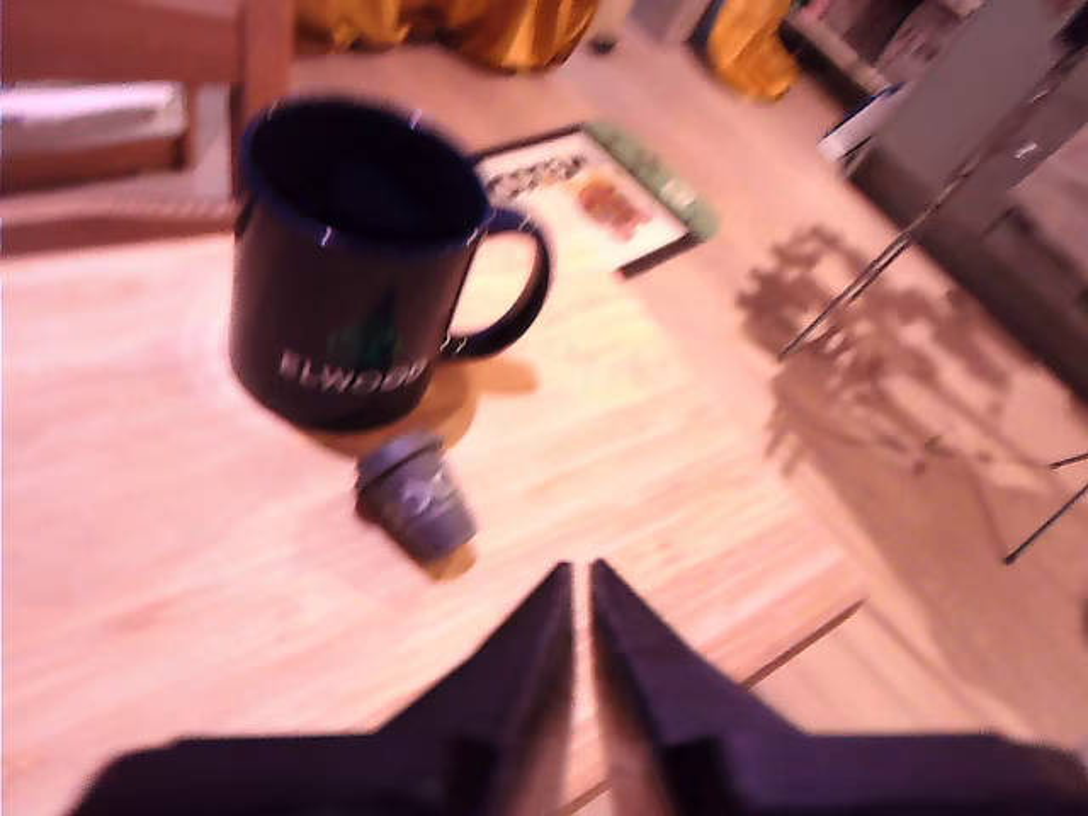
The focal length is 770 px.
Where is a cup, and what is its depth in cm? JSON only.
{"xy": [357, 255], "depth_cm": 22.9}
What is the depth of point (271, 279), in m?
0.247
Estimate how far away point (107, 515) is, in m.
0.250
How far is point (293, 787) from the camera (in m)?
0.056
